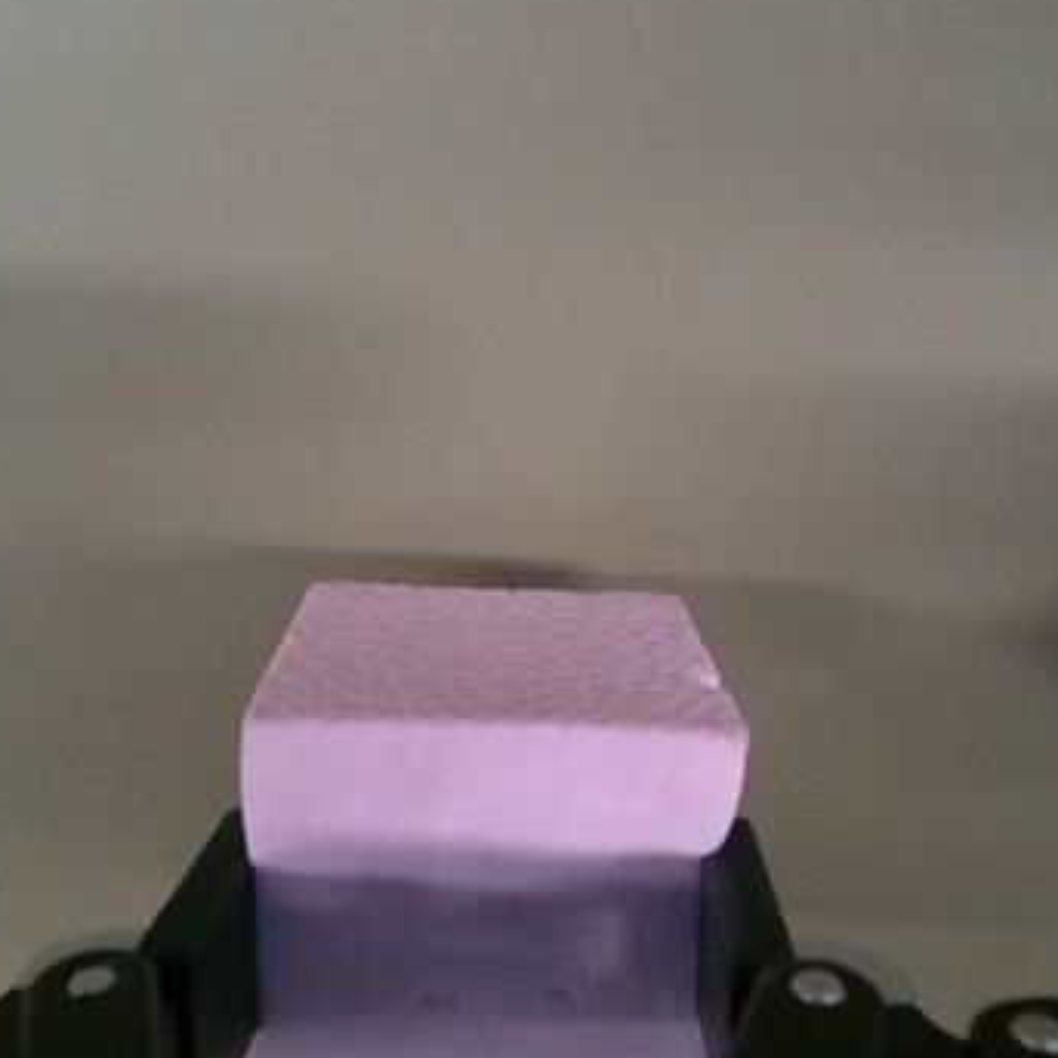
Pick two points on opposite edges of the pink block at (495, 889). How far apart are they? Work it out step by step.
Actual size ≈ 5.2 cm
Edge pixels: (260, 885), (695, 894)
Size in the image = √((695 - 260)² + (894 - 885)²) = 435 px
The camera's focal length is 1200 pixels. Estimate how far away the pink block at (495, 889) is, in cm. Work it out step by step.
Depth = focal length × actual size / size in the image = 1200 × 5.2 / 435 = 14.3 cm
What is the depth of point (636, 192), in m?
0.213
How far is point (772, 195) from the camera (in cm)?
21.4
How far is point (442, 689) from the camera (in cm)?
14.8
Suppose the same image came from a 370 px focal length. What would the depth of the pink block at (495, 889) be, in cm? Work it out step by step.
Depth = focal length × actual size / size in the image = 370 × 5.2 / 435 = 4.4 cm
